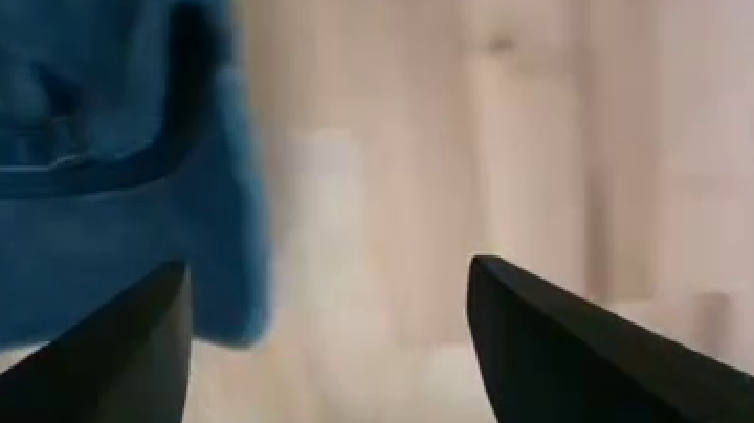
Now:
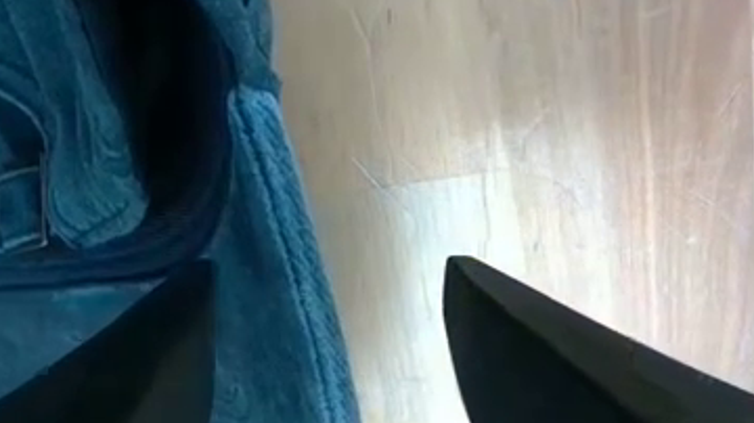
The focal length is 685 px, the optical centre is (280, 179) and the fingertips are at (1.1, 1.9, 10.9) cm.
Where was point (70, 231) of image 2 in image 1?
[103, 155]
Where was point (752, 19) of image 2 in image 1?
[467, 46]
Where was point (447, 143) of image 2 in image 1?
[316, 107]
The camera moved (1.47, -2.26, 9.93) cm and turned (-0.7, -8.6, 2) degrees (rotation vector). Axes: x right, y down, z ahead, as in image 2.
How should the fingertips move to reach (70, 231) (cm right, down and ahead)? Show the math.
In image 1: (103, 155)
Lens distortion: small
Corrected for the turn = (103, 155) rotated by (0.7, 8.6, -2) degrees = (208, 152)
Disparity in x = 208 - 70 = 138 px
Pixels from centre = 208 - 280 = -72 px
Depth = (focal length · move right - pixels from centre · move ahead) / disparity = (685 · 1.47 - (-72) · 9.93) / 138 = (1006.95 - (-714.96)) / 138 = 1721.91 / 138 = 12.5 cm
Right of the camera = (x - centre x) · depth / focal length = (70 - 280) · 12.5 / 685 = -3.8 cm
Down from the camera = (y - centre y) · depth / focal length = (231 - 179) · 12.5 / 685 = 0.9 cm
Offset = (right, down, depth) - fingertips = (-3.8, 0.9, 12.5) - (1.1, 1.9, 10.9) = (-4.9, -1.0, 1.6) cm
Is that point where the fingertips would close? no
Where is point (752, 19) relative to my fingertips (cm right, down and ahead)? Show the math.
In image 1: (467, 46)
Lens distortion: small
Corrected for the turn = (467, 46) rotated by (0.7, 8.6, -2) degrees = (578, 21)
Disparity in x = 578 - 752 = -174 px
Pixels from centre = 578 - 280 = 298 px
Depth = (focal length · move right - pixels from centre · move ahead) / disparity = (685 · 1.47 - 298 · 9.93) / (-174) = (1006.95 - 2959.14) / (-174) = -1952.19 / (-174) = 11.2 cm
Right of the camera = (x - centre x) · depth / focal length = (752 - 280) · 11.2 / 685 = 7.7 cm
Down from the camera = (y - centre y) · depth / focal length = (19 - 179) · 11.2 / 685 = -2.6 cm
Offset = (right, down, depth) - fingertips = (7.7, -2.6, 11.2) - (1.1, 1.9, 10.9) = (6.6, -4.5, 0.3) cm
Is that point where the fingertips would close? no
